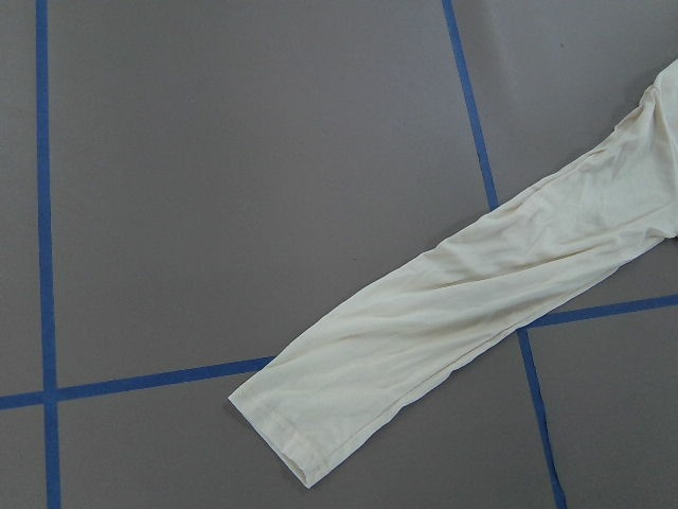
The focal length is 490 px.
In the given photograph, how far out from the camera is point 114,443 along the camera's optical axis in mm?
383

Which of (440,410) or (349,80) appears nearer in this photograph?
(440,410)

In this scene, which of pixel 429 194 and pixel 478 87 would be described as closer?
pixel 429 194

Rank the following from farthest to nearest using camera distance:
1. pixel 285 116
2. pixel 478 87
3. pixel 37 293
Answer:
pixel 478 87 > pixel 285 116 > pixel 37 293

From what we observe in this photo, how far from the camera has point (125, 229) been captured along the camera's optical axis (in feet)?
1.379

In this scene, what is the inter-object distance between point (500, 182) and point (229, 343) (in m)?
0.296

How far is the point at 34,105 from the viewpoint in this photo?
1.424 feet

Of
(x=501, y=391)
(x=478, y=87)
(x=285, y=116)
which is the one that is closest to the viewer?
(x=501, y=391)

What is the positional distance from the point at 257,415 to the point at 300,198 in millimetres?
190

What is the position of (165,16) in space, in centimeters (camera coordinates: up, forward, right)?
(23.1, 47.1, -16.6)

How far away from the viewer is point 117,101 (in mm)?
445

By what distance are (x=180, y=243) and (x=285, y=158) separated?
121 mm

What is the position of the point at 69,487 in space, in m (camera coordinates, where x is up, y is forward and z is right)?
(-0.174, 0.372, -0.205)

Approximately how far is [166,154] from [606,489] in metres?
0.486

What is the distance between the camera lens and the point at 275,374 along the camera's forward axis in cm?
40.7

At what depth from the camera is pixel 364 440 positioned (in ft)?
1.333

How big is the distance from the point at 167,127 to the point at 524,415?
408 millimetres

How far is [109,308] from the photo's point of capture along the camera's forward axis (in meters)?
0.405

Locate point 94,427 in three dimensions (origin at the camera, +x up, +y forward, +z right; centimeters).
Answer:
(-13.3, 38.3, -19.1)

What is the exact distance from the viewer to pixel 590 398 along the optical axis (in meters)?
0.444

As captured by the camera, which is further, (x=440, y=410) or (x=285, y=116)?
(x=285, y=116)

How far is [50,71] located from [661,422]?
2.101 ft

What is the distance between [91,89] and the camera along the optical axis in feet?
1.459
